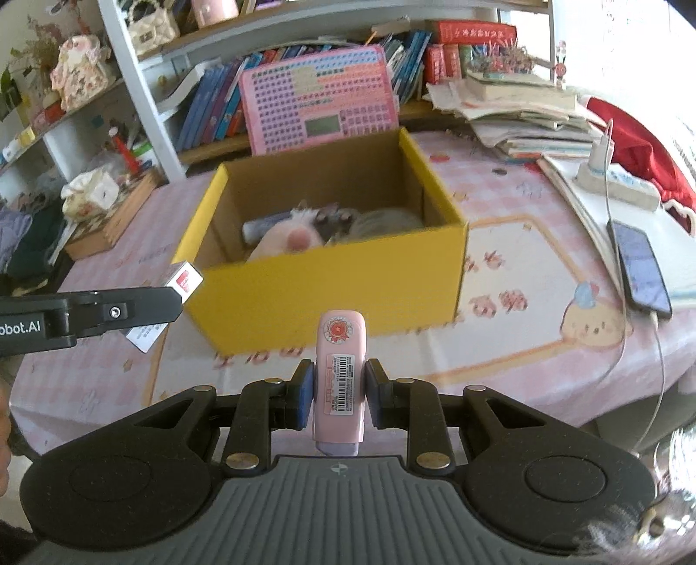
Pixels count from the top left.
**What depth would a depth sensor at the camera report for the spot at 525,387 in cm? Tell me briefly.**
The camera is 24.0 cm from the spot at 525,387.

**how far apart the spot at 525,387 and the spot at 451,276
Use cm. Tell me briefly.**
They're about 12.1 cm apart.

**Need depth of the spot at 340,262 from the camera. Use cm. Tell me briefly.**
The spot at 340,262 sits about 23.0 cm away.

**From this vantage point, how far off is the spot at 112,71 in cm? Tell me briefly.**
I'd estimate 49.2 cm.

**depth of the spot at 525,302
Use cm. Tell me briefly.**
Approximately 29.8 cm.

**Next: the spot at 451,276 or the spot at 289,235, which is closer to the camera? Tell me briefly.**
The spot at 451,276 is the nearer one.

